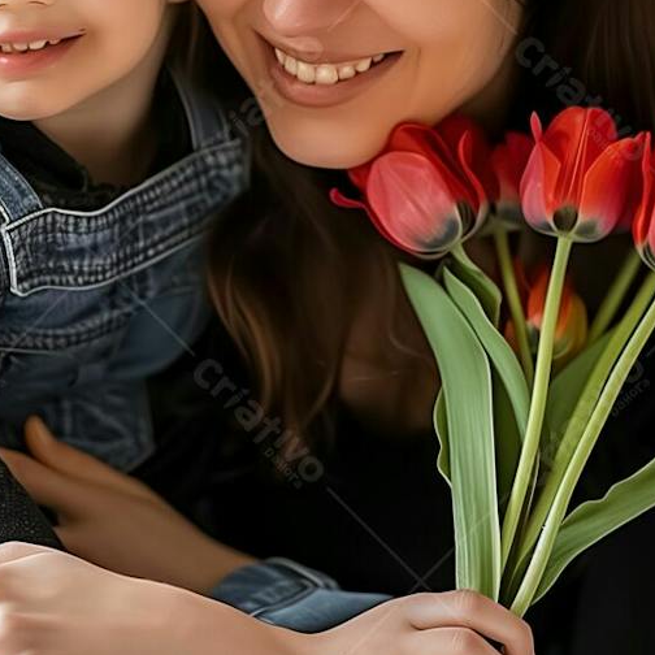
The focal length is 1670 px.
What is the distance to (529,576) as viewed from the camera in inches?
34.0

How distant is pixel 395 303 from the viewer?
3.82 ft

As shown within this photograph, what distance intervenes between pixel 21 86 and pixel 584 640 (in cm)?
50

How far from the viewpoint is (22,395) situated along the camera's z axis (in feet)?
3.59

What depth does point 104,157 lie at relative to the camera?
3.60ft

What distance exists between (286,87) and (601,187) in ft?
0.85

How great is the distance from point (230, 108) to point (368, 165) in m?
0.14

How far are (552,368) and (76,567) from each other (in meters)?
0.30

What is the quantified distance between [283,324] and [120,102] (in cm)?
19

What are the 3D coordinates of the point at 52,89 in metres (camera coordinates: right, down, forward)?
(-0.16, -0.14, 0.96)

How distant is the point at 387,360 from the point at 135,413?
0.60ft

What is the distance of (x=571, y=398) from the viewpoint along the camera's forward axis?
36.5 inches

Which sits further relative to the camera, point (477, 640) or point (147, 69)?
point (147, 69)

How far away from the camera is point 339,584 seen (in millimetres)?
1188

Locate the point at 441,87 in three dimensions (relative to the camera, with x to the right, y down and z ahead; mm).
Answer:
(73, -153, 1064)

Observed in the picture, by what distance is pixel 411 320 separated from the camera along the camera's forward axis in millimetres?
1173

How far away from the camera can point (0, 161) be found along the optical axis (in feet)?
3.25

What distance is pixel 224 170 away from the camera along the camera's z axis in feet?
3.68

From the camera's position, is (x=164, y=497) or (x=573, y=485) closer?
(x=573, y=485)

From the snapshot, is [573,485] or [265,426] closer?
[573,485]

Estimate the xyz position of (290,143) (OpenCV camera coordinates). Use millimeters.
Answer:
(-23, -115, 1039)
